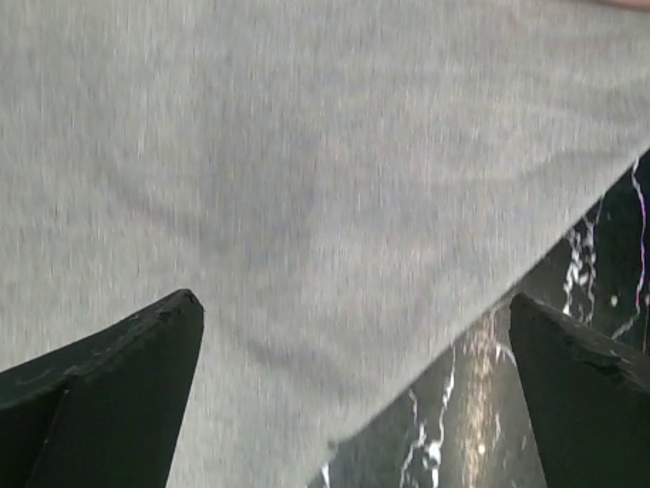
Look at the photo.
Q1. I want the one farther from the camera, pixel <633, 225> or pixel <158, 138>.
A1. Seen from the camera, of pixel <633, 225> and pixel <158, 138> the further one is pixel <633, 225>.

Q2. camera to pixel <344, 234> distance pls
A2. From the lens, pixel <344, 234> is about 296 mm away.

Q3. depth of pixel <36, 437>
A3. The camera sees pixel <36, 437> at a depth of 81 mm.

